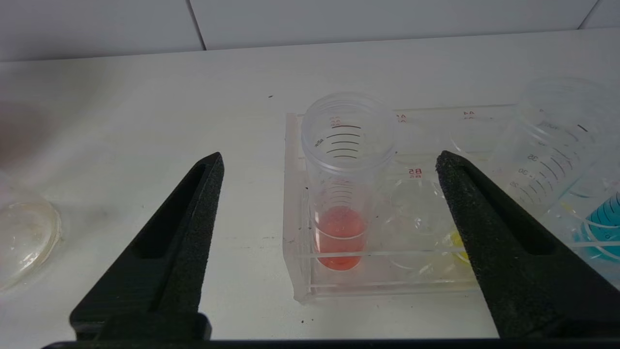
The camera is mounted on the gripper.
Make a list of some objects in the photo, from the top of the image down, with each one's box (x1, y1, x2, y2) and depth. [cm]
- clear acrylic rack: [283, 105, 620, 302], 20.4 cm
- clear round container: [0, 172, 61, 291], 22.6 cm
- blue liquid: [575, 192, 620, 263], 16.0 cm

